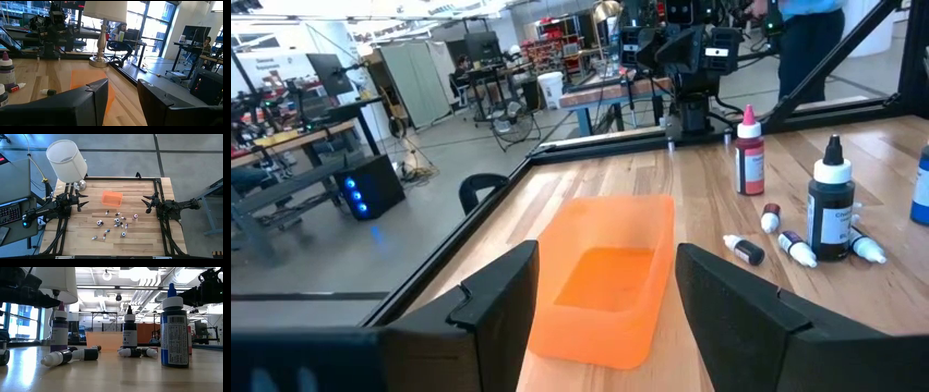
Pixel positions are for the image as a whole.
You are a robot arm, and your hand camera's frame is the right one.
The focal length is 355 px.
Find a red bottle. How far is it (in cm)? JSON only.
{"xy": [749, 152], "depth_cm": 45.7}
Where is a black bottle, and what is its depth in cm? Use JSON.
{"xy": [830, 207], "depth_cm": 31.1}
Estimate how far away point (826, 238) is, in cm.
32.3
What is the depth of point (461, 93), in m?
4.993
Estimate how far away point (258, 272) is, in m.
2.660
